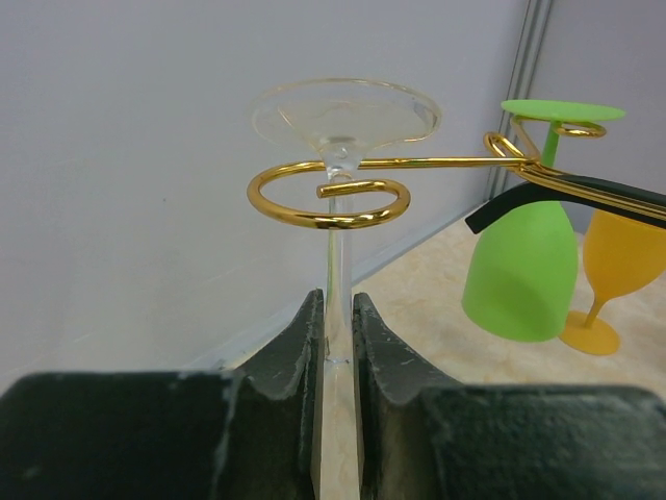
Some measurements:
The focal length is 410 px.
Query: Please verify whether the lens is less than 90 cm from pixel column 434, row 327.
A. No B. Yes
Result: B
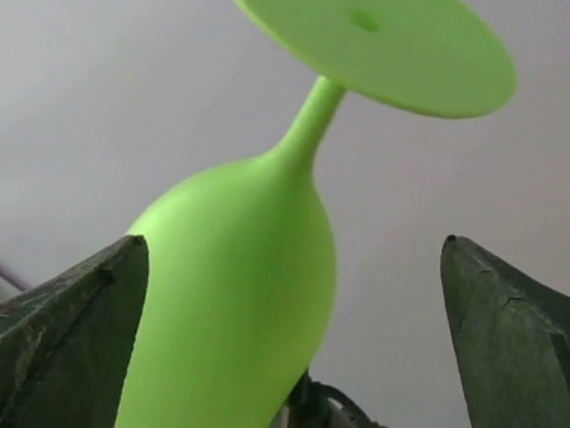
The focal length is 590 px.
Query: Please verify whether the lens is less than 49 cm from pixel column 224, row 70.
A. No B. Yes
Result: A
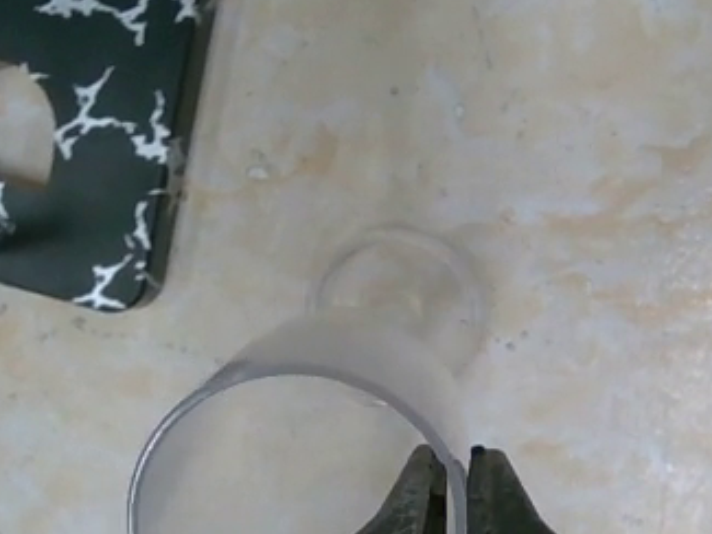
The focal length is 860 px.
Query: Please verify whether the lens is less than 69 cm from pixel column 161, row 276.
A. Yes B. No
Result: A
